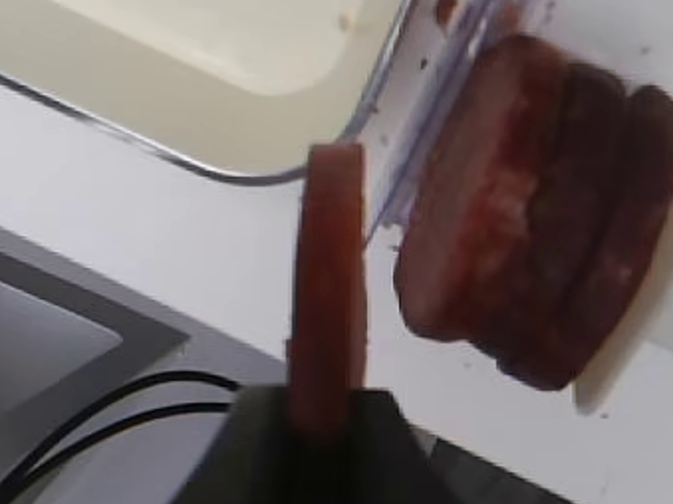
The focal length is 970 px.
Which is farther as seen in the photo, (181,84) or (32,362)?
(32,362)

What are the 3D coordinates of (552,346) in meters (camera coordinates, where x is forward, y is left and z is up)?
(0.173, -0.038, -0.017)

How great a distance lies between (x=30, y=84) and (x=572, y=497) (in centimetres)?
17.6

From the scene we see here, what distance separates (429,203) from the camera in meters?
0.18

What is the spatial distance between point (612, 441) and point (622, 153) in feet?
0.37

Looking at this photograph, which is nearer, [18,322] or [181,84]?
[181,84]

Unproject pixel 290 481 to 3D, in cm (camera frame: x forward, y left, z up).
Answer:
(9.9, 0.5, -2.3)

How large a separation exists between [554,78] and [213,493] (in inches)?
4.07

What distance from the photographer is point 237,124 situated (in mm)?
213

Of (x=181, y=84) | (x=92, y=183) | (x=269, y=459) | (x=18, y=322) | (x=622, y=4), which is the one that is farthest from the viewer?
(x=18, y=322)

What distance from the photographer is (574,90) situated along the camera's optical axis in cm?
16.7

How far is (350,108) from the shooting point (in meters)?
0.20

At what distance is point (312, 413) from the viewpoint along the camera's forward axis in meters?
0.11

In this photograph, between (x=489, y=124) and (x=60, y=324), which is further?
(x=60, y=324)

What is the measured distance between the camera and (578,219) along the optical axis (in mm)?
161

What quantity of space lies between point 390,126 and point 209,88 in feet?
0.14

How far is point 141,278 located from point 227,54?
0.07 metres

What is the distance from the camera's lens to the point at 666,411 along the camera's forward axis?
0.24 meters

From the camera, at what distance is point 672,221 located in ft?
0.59

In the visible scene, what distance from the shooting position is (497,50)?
17.5 cm

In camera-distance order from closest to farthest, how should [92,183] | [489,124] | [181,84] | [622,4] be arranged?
[489,124] < [622,4] < [181,84] < [92,183]

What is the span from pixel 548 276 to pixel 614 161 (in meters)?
0.02

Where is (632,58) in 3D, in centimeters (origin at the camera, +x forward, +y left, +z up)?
(19.9, -6.1, 4.0)
